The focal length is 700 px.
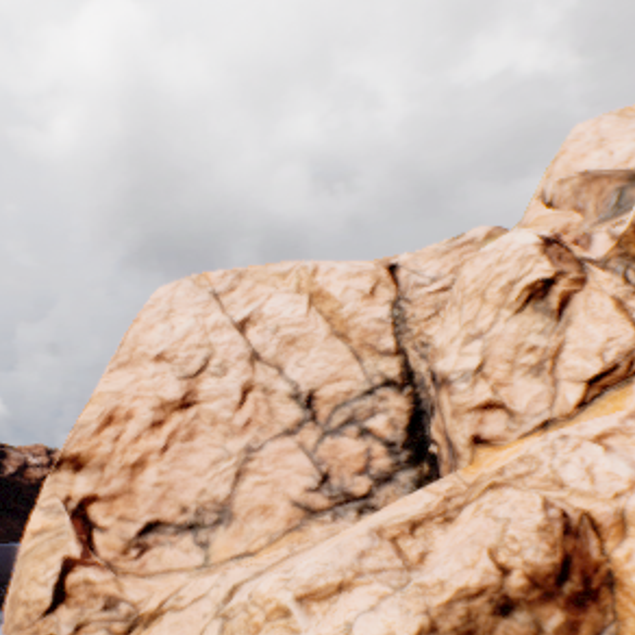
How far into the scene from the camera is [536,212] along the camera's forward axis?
62.5 metres

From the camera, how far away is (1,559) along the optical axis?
71410mm

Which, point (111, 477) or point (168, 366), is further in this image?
point (168, 366)

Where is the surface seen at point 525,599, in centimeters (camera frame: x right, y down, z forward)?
(719, 1023, 2591)

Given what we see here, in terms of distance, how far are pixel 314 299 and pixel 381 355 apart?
8003mm

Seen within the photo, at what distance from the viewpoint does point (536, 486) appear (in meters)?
30.8

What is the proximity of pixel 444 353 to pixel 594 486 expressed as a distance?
1617 centimetres

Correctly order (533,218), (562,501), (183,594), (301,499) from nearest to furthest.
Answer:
(562,501), (183,594), (301,499), (533,218)

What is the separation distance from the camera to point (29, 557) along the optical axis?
42.2 meters

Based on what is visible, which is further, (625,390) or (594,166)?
(594,166)

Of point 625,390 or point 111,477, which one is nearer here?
point 625,390

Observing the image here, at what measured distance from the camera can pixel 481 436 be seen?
38446 millimetres

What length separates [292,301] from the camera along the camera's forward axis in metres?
59.2

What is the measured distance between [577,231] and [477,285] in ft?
54.2

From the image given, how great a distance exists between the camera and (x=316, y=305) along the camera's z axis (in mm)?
57036

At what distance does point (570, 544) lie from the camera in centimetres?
2734

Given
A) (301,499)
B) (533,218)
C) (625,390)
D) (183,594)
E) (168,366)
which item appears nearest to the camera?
(625,390)

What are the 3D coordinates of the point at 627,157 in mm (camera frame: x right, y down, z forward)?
(23920, -12268, 63363)

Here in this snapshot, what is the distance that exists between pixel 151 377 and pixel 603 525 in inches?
1455

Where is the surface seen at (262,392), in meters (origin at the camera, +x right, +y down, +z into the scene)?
(-4.65, 6.13, 54.55)

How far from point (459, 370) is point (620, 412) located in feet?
31.3

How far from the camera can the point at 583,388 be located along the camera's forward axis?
122 feet

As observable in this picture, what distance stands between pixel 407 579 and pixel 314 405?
82.2 ft
